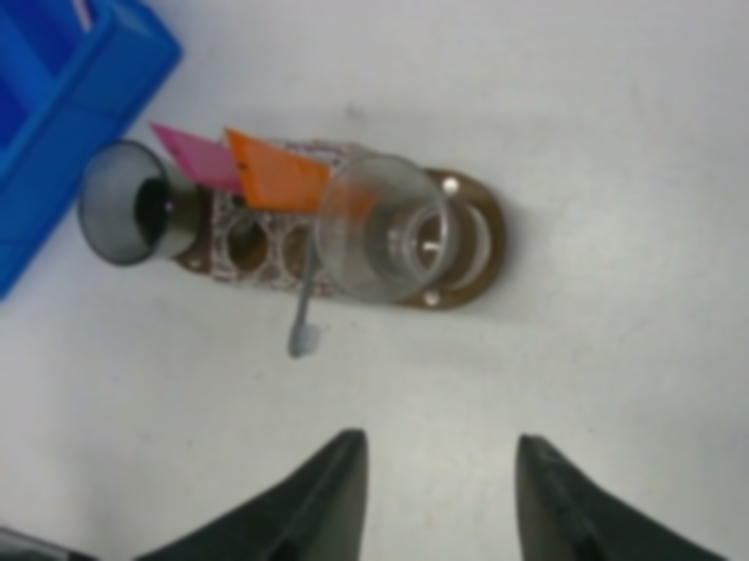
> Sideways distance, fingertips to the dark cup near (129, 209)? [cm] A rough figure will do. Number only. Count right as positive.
-23
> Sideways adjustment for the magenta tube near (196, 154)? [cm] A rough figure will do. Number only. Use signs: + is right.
-14
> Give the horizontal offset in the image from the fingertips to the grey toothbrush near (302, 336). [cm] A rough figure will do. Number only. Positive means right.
-8
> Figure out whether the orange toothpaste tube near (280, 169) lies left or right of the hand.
left
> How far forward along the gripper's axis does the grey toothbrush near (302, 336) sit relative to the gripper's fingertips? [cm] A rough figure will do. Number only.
17
